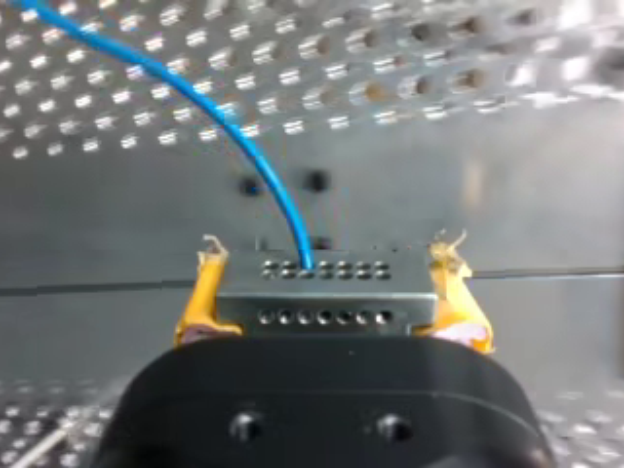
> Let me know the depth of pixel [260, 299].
About 110 mm.
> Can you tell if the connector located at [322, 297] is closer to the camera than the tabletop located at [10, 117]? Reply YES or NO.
YES.
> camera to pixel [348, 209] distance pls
About 256 mm.
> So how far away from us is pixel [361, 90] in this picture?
About 244 mm.
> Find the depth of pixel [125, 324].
About 300 mm.
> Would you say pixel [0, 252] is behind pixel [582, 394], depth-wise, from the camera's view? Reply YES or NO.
YES.
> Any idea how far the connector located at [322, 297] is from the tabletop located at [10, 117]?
About 244 mm.
